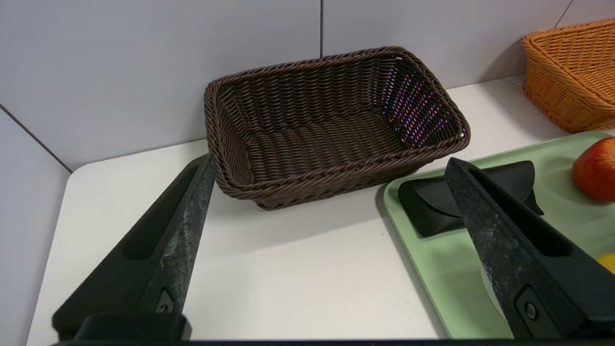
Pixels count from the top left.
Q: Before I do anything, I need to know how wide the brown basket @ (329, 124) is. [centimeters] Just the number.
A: 18.9
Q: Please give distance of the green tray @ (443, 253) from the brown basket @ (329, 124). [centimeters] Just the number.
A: 24.9
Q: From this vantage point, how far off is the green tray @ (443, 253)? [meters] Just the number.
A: 0.367
